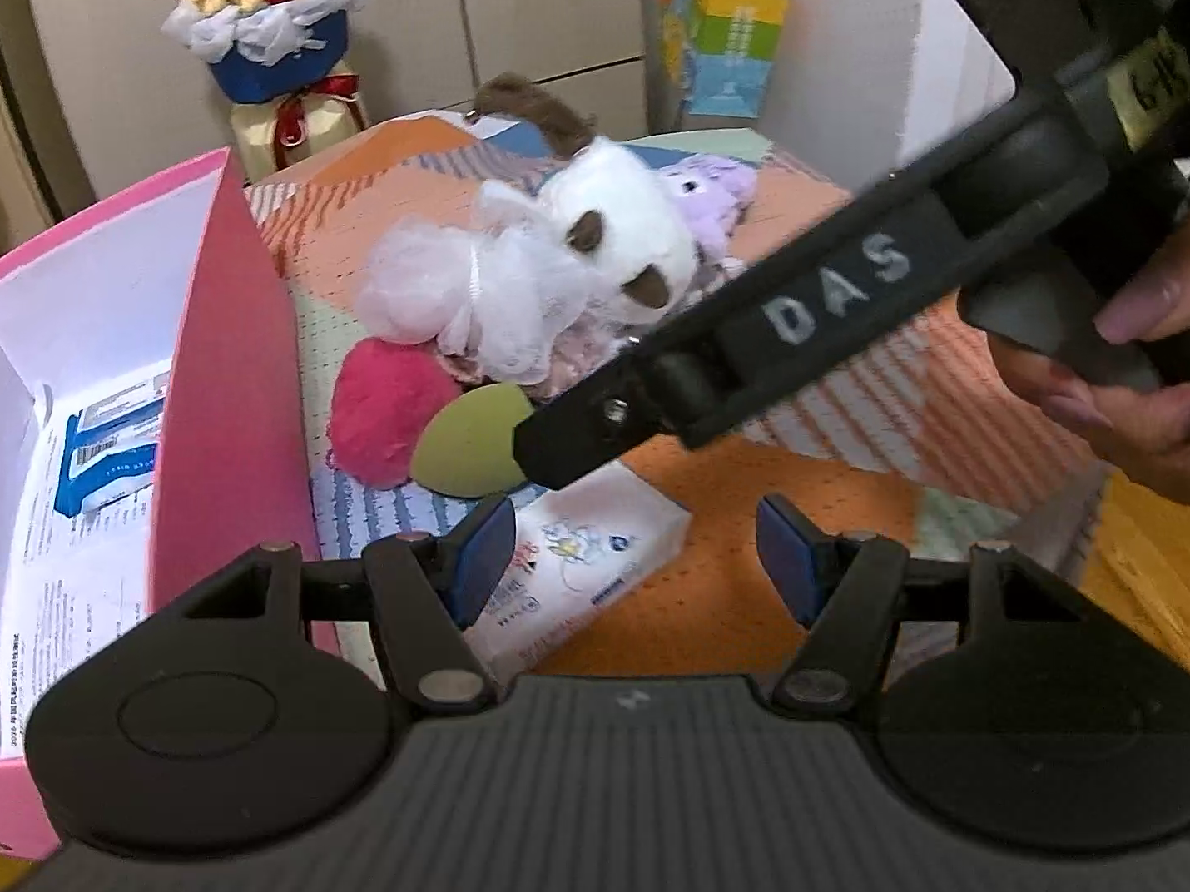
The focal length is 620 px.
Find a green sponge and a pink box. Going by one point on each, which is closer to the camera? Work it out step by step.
Green sponge: at (463, 453), depth ≈ 21.7 cm
Pink box: at (162, 274), depth ≈ 26.5 cm
Compare the depths: 21.7 < 26.5
Closer to the camera: green sponge
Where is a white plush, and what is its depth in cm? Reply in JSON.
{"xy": [606, 180], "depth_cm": 25.9}
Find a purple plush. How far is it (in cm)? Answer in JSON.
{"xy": [712, 191], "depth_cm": 32.9}
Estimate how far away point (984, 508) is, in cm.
21.1
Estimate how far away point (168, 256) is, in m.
0.262
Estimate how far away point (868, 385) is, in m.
0.265
